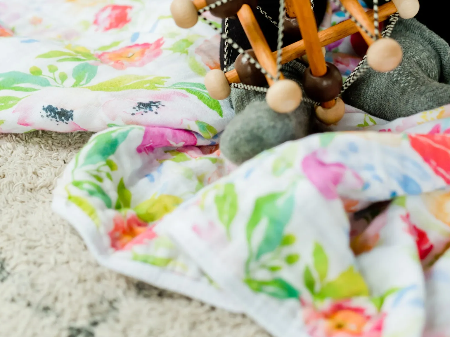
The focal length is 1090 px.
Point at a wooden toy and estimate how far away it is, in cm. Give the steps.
Location: (296, 13)
Opposite edges: (170, 10), (416, 13)
Apparent size = √((416 − 170)² + (13 − 10)²) = 246 px
Real size ≈ 12.7 cm
Distance from the camera = focal length × real size / apparent size = 1090 × 12.7 / 246 = 56.3 cm
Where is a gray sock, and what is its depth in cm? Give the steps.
Location: (409, 77)
Opposite edges: (364, 110), (449, 46)
Apparent size = √((449 − 364)² + (110 − 46)²) = 106 px
Real size ≈ 6.1 cm
Distance from the camera = focal length × real size / apparent size = 1090 × 6.1 / 106 = 62.7 cm
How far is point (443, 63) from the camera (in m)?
0.646
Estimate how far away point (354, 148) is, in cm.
54.5
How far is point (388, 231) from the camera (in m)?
0.543
